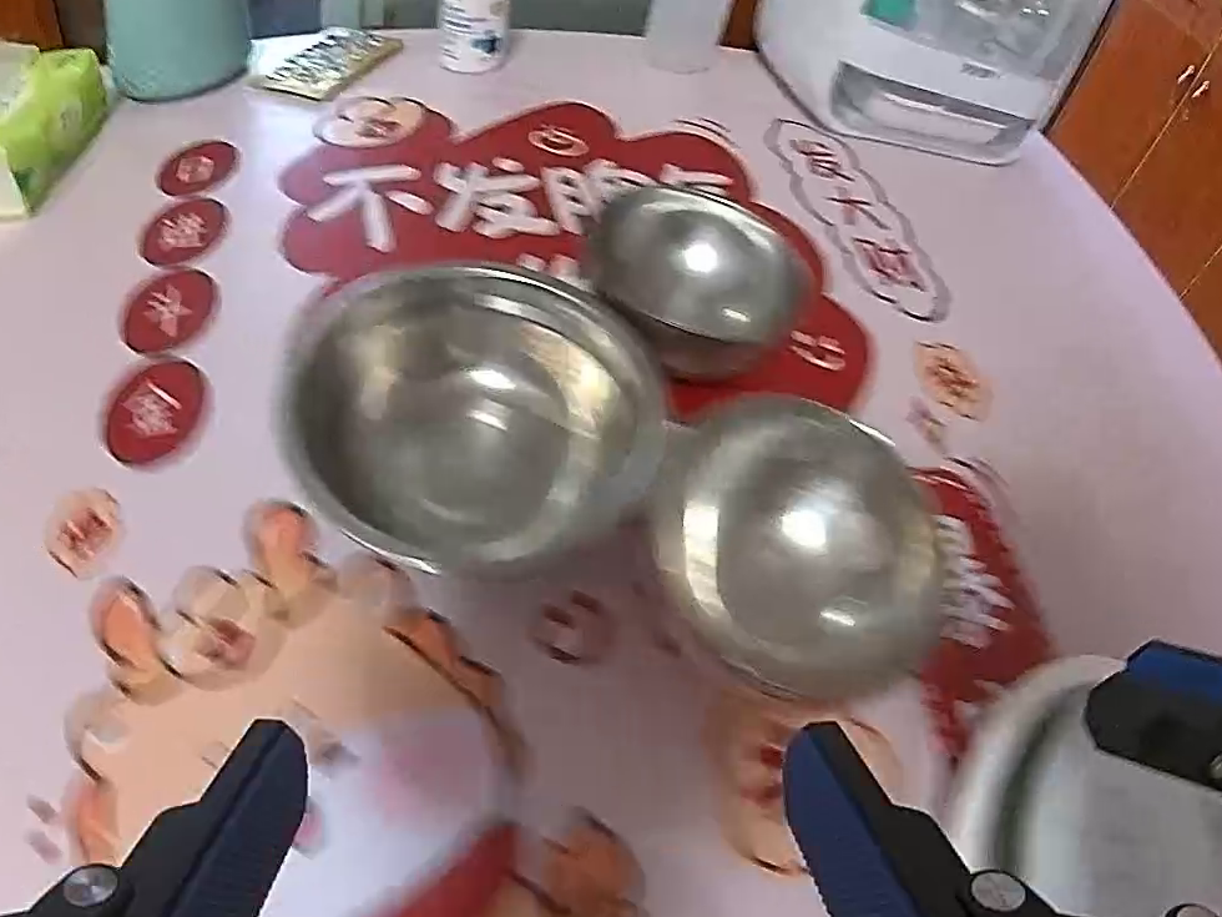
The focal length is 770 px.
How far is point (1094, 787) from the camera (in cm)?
27.7
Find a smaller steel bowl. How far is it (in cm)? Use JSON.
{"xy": [697, 271], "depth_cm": 36.7}
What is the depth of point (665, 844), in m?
0.269
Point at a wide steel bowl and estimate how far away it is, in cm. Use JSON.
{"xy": [468, 417], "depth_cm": 34.6}
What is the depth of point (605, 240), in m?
0.345
